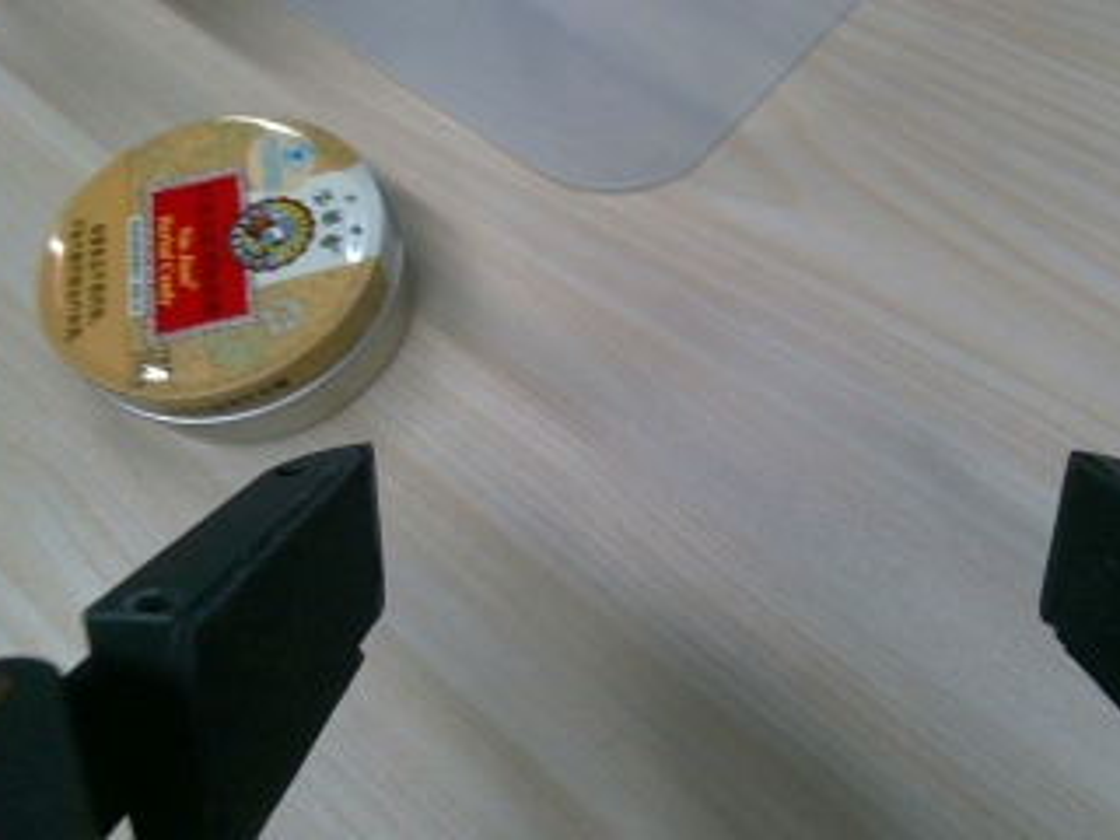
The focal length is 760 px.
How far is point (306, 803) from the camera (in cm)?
13.3
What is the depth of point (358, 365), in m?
0.155
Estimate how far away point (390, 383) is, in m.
0.165
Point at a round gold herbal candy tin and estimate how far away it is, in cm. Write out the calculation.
Location: (225, 288)
Edge pixels: (69, 363), (385, 205)
Size in pixels = sqrt((385 - 69)**2 + (363 - 205)**2) = 353 px
Physical size ~ 6.6 cm
Distance from the camera = focal length * physical size / size in pixels = 760 * 6.6 / 353 = 14.2 cm
